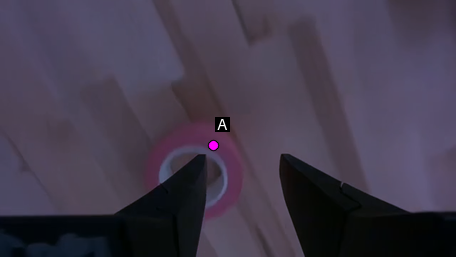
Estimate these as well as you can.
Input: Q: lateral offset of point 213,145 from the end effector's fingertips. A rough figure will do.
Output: Left 2 centimetres.
